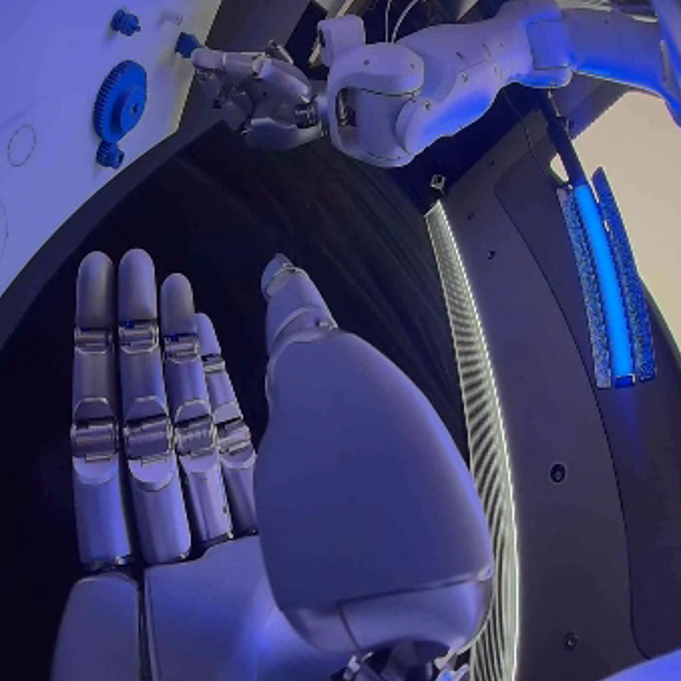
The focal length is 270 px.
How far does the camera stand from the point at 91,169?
0.168 metres

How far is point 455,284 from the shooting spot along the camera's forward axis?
2.285m

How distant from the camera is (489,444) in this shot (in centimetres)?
141.7

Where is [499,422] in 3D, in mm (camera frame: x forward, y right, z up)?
(1507, 979, -368)

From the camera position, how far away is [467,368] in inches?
71.35

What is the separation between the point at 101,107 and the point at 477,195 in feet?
9.607

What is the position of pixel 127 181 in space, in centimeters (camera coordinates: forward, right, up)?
(27.4, -27.7, 18.6)

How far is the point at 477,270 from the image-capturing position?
213.7 centimetres

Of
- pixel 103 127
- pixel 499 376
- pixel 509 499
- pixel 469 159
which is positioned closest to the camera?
pixel 103 127

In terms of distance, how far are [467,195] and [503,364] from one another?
160.1cm

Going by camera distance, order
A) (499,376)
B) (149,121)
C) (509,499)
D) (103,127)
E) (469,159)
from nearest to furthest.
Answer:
(103,127) < (149,121) < (509,499) < (499,376) < (469,159)

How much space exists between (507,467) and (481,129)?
2504mm

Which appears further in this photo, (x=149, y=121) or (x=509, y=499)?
(x=509, y=499)

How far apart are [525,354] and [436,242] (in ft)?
4.826

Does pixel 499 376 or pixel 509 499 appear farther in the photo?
pixel 499 376

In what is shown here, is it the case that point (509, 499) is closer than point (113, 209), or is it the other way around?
point (113, 209)

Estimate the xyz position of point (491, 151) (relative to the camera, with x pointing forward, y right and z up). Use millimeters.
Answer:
(2424, 1602, 1549)

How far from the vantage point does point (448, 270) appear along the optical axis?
2.432 meters

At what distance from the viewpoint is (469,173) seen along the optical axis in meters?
2.645

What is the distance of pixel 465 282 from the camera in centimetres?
220.9

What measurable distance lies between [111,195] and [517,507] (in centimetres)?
178.1

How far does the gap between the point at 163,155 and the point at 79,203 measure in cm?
22.4

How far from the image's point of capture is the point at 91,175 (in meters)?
0.173
